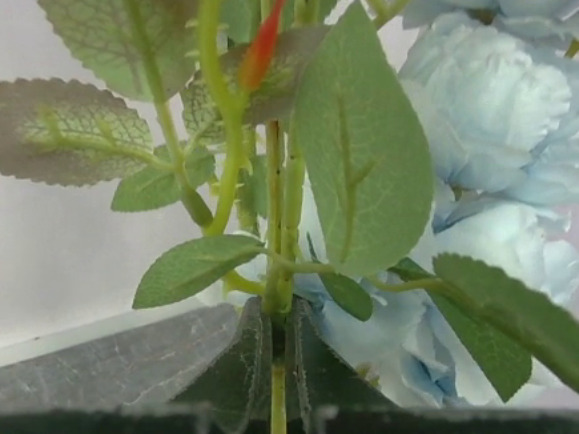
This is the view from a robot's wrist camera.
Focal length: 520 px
Of point [125, 148] and point [41, 317], the one with the larger depth is point [41, 317].
Measured from the camera, the farther of point [47, 64] and point [80, 257] is point [80, 257].
Point [39, 374] appears at a camera distance of 48.9 cm.
Looking at point [525, 0] and point [99, 348], the camera sits closer to point [525, 0].
The distance of point [525, 0] from point [39, 374] is about 50.8 cm.
